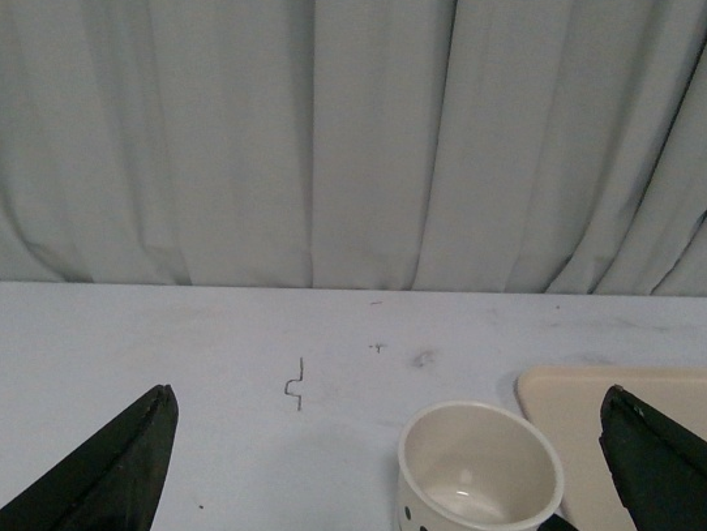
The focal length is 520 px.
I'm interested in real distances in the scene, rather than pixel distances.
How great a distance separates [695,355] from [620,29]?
12.89 inches

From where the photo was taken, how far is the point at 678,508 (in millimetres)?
82

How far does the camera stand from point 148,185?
53.0 centimetres

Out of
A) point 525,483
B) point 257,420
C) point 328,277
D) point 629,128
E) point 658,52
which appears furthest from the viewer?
point 328,277

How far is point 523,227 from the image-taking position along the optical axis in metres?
0.56

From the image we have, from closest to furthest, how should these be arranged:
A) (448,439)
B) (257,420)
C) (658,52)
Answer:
(448,439), (257,420), (658,52)

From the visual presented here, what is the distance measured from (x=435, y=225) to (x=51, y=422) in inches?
15.96

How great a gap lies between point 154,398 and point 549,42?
0.47 metres

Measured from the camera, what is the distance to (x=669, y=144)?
513 mm

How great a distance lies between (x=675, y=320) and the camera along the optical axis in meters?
0.59

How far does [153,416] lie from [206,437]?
0.36 m

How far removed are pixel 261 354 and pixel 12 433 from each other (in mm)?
222

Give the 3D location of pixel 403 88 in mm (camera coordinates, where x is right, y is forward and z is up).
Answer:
(45, 474, 159)

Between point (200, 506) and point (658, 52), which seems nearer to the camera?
point (200, 506)

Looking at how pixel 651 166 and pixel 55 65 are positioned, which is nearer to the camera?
pixel 55 65

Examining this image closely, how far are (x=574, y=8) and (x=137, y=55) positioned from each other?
0.38 m

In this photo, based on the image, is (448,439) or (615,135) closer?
(448,439)

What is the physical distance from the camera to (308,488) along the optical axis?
1.243 ft

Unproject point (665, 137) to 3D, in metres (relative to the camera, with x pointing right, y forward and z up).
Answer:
(0.301, 0.516, 0.123)

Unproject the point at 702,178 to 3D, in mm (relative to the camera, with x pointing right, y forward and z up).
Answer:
(342, 525, 86)

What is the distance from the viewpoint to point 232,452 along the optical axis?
40.5cm

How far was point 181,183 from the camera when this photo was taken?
516 millimetres

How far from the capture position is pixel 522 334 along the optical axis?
558 mm
